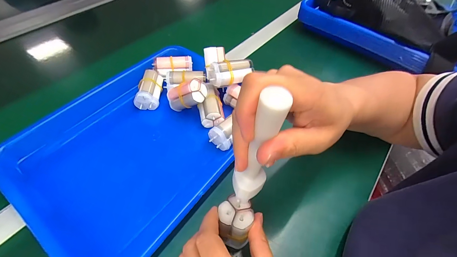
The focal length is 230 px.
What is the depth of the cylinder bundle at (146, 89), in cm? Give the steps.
Edges: (154, 69), (142, 110)
Real size: about 6.8 cm
Size in pixels = sqrt((154 - 142)^2 + (110 - 69)^2) = 43 px
Depth = focal length * real size / size in pixels = 230 * 6.8 / 43 = 36.4 cm
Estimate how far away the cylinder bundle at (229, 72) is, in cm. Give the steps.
Edges: (206, 77), (253, 68)
Real size: about 7.3 cm
Size in pixels = sqrt((253 - 206)^2 + (77 - 68)^2) = 48 px
Depth = focal length * real size / size in pixels = 230 * 7.3 / 48 = 35.0 cm
